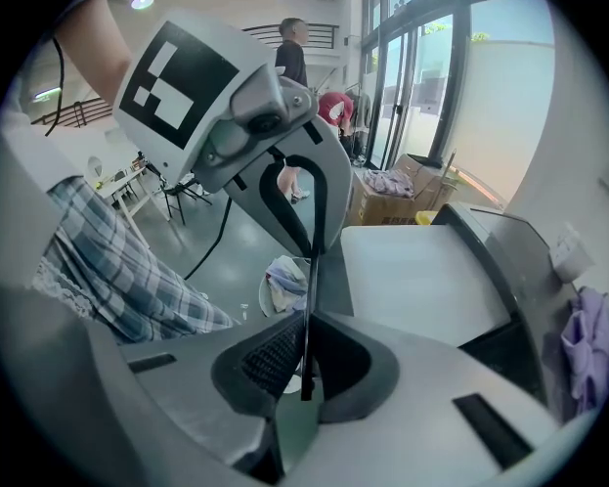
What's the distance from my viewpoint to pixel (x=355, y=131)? It's 90.7 inches away.
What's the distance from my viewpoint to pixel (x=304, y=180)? It's 85.8 inches away.
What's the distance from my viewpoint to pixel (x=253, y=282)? It's 41.8 inches away.
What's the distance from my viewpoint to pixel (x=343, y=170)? It's 3.7 inches away.
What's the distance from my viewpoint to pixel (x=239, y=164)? It's 3.6 inches away.
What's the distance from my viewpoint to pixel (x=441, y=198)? It's 30.6 inches away.
